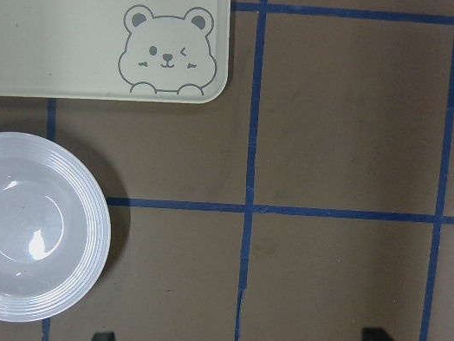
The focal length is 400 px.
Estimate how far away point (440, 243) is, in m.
0.51
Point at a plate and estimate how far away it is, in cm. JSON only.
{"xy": [16, 226], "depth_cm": 49.1}
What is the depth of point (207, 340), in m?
0.52
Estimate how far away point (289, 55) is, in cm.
47.9
